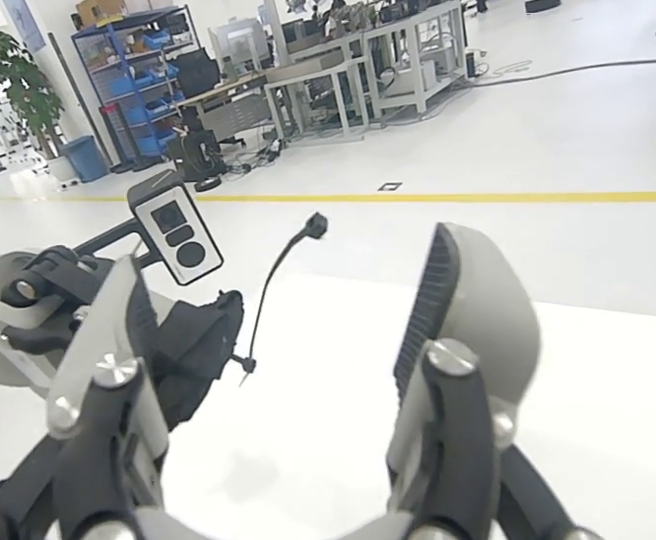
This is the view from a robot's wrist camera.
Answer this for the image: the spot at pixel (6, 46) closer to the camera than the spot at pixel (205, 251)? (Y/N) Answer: N
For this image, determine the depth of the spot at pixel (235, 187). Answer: 11.5 feet
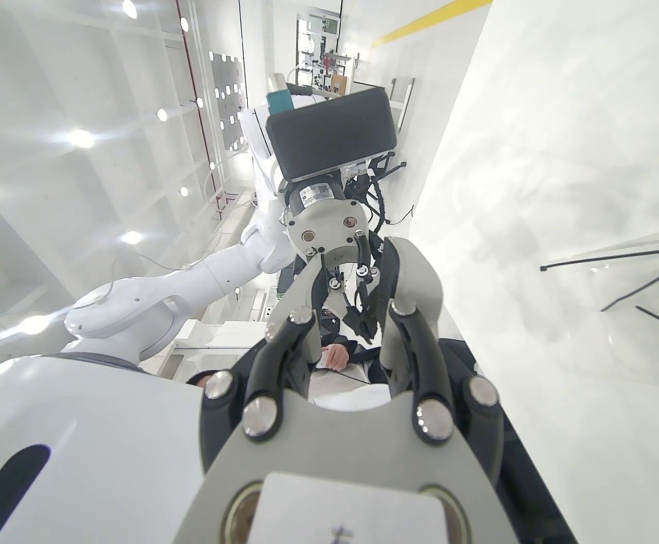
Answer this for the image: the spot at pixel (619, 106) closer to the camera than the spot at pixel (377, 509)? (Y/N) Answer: N
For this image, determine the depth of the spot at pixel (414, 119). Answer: 7.3 feet
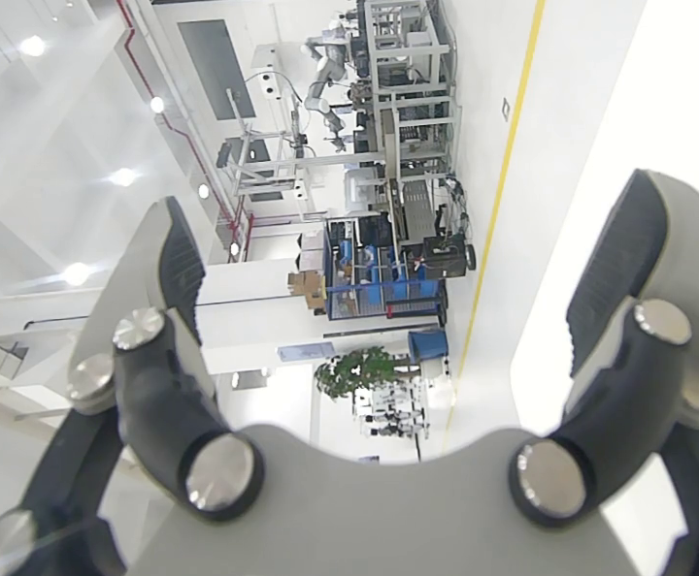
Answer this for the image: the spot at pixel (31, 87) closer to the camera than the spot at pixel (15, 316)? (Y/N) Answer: Y
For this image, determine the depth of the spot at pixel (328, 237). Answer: 19.3 feet
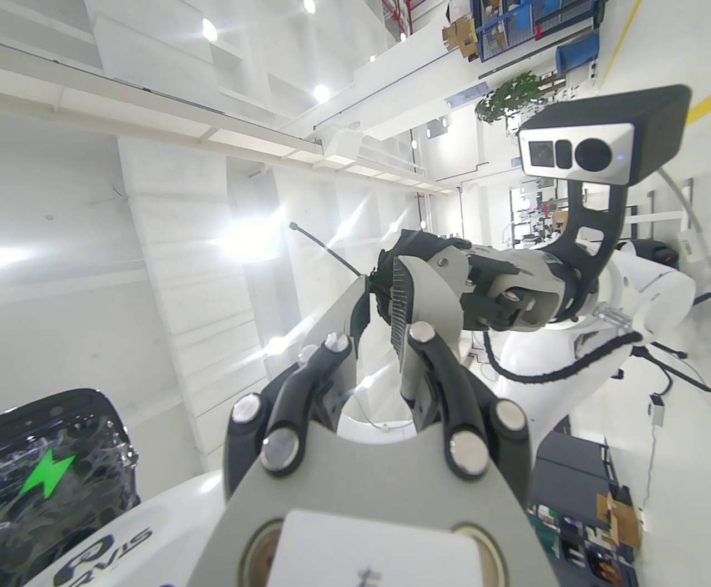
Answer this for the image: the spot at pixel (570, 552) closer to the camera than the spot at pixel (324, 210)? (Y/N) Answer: Y
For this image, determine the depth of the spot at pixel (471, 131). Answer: 22.6 feet
